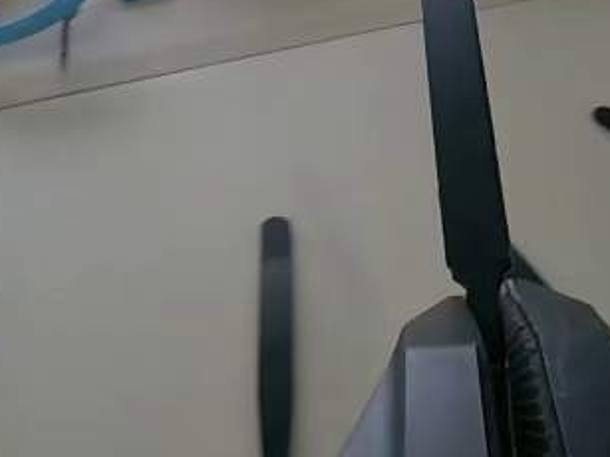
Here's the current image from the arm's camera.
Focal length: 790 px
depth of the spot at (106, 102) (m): 0.290
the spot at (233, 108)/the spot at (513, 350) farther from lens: spot at (233, 108)
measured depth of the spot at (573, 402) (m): 0.067
